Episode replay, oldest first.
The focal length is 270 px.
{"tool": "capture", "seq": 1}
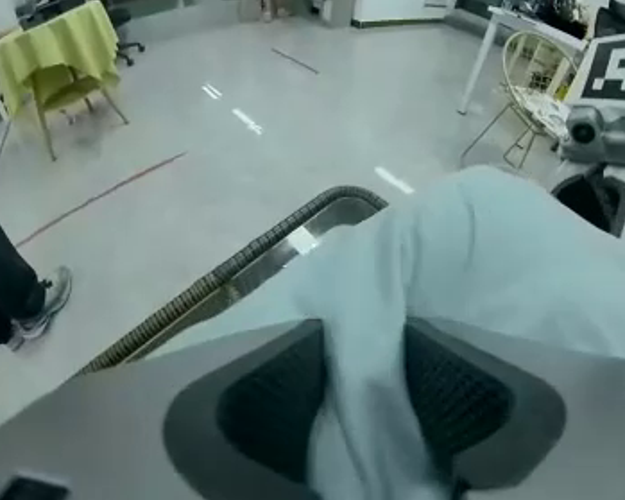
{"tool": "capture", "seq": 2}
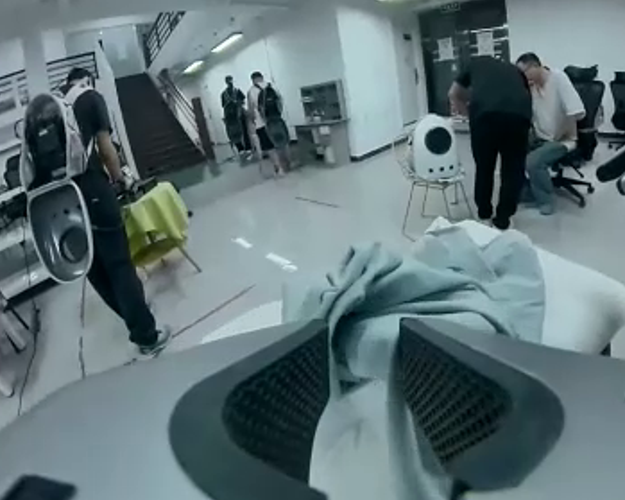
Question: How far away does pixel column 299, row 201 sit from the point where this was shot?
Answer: About 307 cm

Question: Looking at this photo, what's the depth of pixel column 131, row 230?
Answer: About 163 cm

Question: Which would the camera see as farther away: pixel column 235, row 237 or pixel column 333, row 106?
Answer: Pixel column 333, row 106

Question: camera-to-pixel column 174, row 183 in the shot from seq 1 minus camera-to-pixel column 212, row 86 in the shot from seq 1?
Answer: About -49 cm

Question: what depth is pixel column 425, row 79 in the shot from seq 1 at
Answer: About 184 cm

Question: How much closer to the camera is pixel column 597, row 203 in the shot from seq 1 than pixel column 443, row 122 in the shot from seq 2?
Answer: 130 cm

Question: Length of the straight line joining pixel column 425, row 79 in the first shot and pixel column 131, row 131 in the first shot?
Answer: About 223 cm

